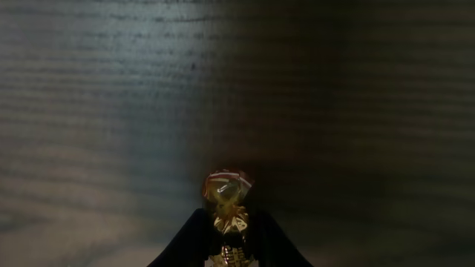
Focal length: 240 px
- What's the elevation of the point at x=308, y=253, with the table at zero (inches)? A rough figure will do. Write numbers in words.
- zero inches
